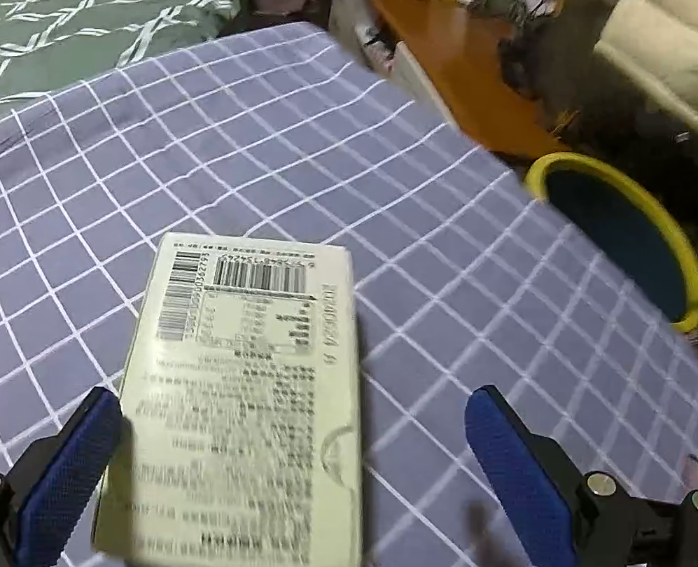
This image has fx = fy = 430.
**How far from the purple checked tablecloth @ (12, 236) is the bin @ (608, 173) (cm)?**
Straight line: 57.1 centimeters.

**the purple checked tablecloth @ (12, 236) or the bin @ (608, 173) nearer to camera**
The nearer one is the purple checked tablecloth.

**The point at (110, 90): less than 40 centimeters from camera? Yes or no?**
yes

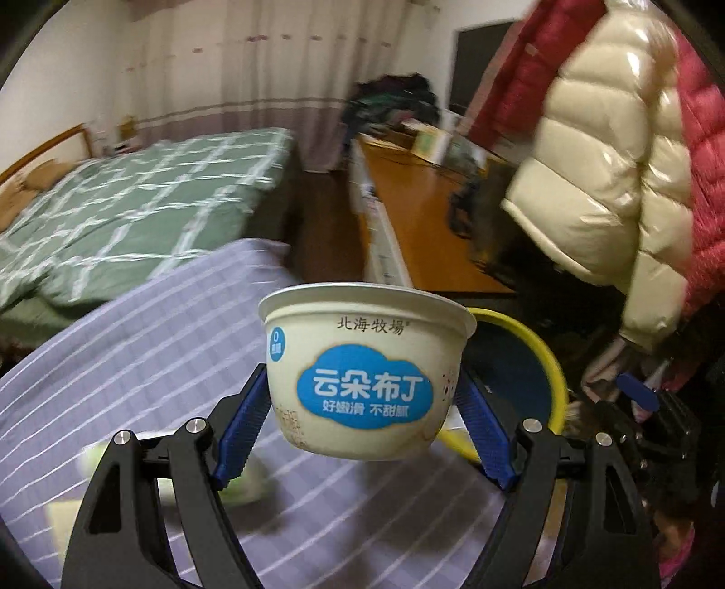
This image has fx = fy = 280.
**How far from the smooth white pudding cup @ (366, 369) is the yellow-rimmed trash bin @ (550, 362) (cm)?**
Straight line: 40.3 centimeters.

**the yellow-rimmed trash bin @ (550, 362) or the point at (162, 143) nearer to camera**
The nearer one is the yellow-rimmed trash bin @ (550, 362).

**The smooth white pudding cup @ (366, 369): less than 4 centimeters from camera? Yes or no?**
no

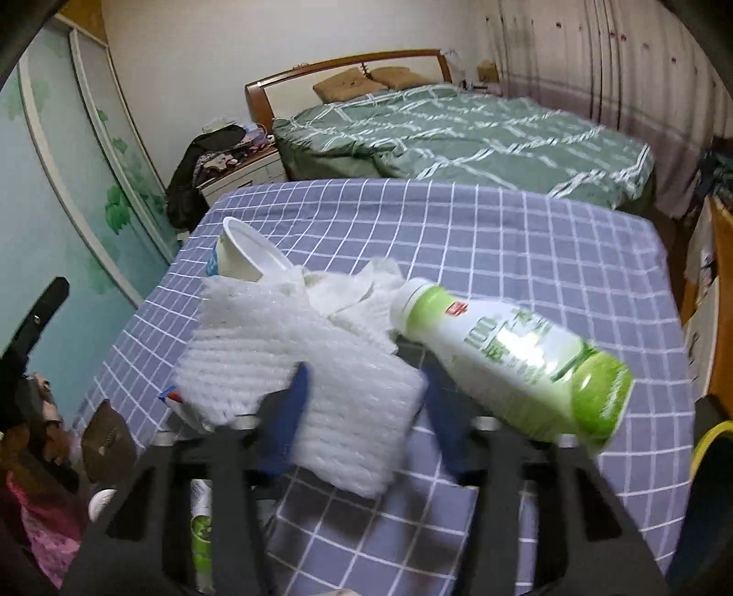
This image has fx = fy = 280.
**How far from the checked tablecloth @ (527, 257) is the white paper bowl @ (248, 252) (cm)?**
Straight line: 23.3 centimeters.

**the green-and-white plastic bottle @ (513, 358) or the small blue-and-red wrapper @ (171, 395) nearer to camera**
The nearer one is the green-and-white plastic bottle.

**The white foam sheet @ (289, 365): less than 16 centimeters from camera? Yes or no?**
yes

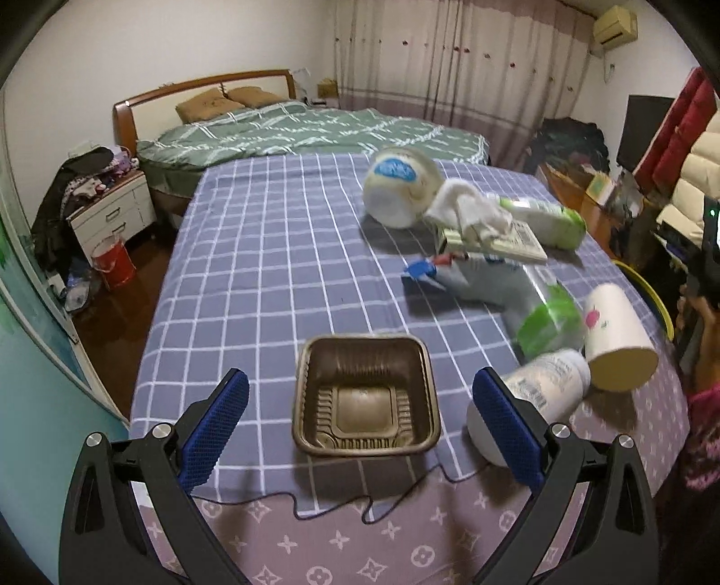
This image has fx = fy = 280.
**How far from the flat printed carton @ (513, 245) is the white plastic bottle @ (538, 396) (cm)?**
Straight line: 17.9 centimeters.

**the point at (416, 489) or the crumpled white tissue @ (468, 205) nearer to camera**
The nearer one is the point at (416, 489).

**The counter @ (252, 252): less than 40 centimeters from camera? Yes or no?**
yes

